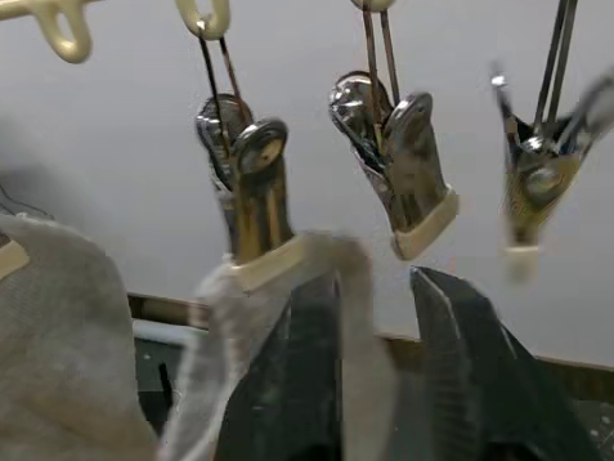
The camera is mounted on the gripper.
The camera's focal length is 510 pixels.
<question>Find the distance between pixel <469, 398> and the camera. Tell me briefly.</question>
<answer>Depth: 6.6 centimetres.</answer>
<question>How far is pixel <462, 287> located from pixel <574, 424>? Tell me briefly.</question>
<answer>Straight line: 3.1 centimetres.</answer>
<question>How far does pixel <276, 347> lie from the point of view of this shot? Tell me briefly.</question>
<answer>Roughly 7.8 centimetres.</answer>
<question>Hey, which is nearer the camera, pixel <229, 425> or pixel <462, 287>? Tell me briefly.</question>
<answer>Pixel <229, 425>.</answer>
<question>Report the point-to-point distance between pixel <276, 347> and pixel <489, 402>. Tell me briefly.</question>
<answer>My estimate is 3.2 centimetres.</answer>
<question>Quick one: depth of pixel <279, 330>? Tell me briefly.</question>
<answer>Roughly 8.2 centimetres from the viewpoint.</answer>
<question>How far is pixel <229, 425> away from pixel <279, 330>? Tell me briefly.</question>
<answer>That's roughly 1.9 centimetres.</answer>
